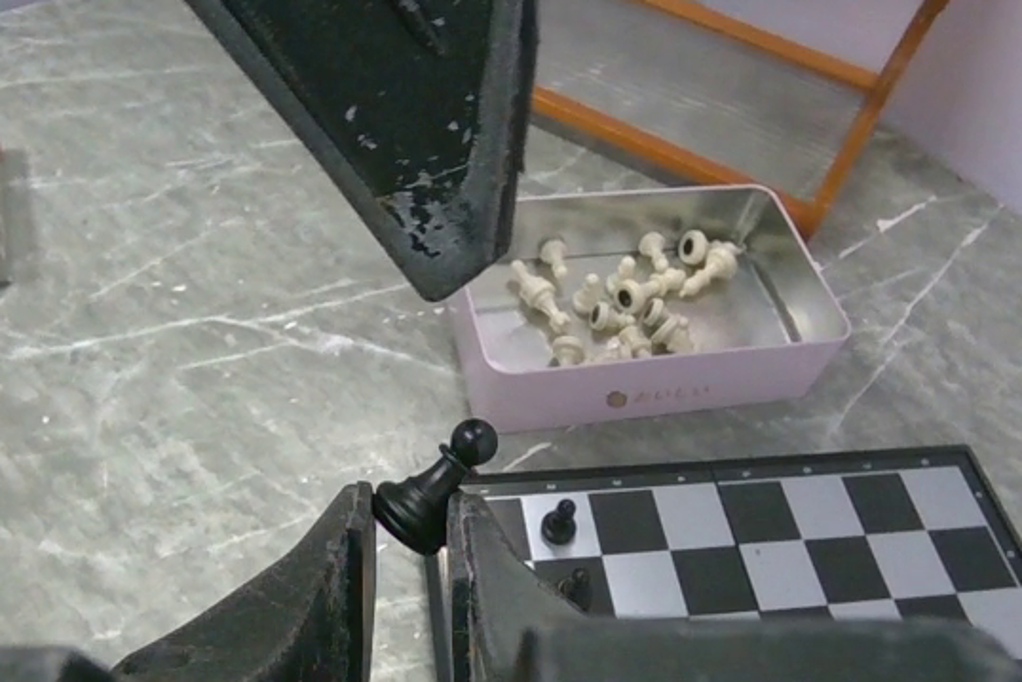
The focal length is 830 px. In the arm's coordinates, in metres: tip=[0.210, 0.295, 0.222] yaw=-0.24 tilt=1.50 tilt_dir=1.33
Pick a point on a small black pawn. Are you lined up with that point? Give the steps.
Small black pawn: pixel (407, 500)
Spot straight below the gripper: (416, 513)
Offset right in the image ≈ -0.002 m
Offset up in the image ≈ 0.000 m
Image right, in the arm's axes = (cos(yaw), sin(yaw)) = (cos(-0.24), sin(-0.24)) = (0.971, -0.238)
Image up, in the arm's axes = (-sin(yaw), cos(yaw)) = (0.238, 0.971)
Move = offset right × image right + offset up × image up = -0.002 × (0.971, -0.238) + 0.000 × (0.238, 0.971) = (-0.002, 0.000) m
Goal = tip + move = (0.210, 0.295) + (-0.002, 0.000) = (0.208, 0.295) m
Length of the move = √((-0.002)² + 0.000²) = 0.002 m
Lined up (within 0.02 m)? 0.002 < 0.02, so yes
